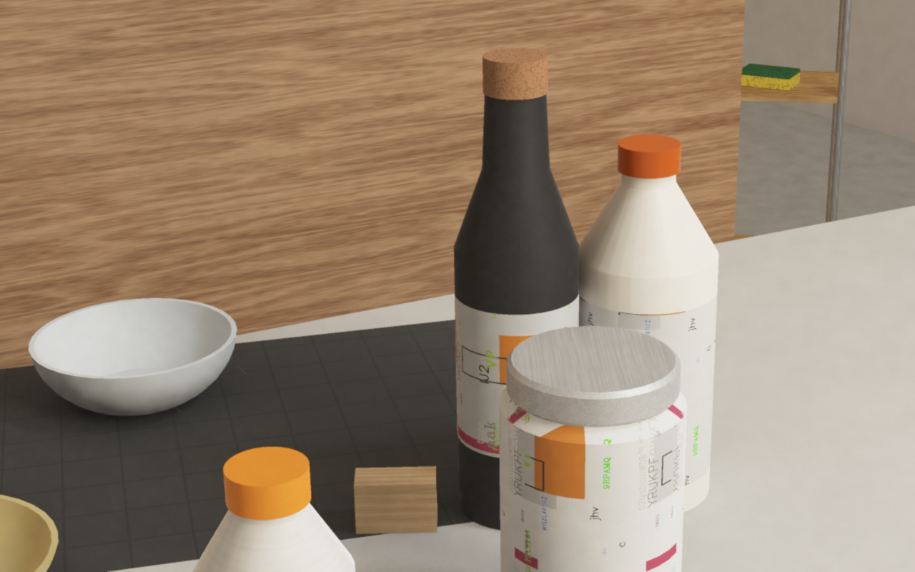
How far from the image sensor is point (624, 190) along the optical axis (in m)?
0.782

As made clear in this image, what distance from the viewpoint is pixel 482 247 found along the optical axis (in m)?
0.760

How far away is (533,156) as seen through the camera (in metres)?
0.752

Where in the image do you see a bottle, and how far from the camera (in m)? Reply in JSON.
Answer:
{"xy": [507, 264], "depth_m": 0.755}

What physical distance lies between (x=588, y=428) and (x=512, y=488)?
0.047 m

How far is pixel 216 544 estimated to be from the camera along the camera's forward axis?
1.888ft

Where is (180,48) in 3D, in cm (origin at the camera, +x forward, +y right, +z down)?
(133.4, -22.6, -19.3)

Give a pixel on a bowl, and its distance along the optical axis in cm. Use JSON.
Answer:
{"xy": [134, 352], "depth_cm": 99.3}

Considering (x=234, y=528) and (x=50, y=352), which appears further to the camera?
(x=50, y=352)

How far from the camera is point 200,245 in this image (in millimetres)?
1398

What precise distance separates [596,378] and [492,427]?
14.9cm

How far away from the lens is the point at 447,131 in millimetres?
1465

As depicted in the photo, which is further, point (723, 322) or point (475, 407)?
point (723, 322)

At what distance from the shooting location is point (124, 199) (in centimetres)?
135.5

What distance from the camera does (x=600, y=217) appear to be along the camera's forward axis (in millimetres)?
793

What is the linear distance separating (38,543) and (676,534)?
0.983 feet

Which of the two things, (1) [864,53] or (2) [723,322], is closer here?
(2) [723,322]

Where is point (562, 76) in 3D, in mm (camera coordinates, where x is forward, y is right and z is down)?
(1498, 96, -192)

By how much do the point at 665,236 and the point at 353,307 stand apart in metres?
0.736
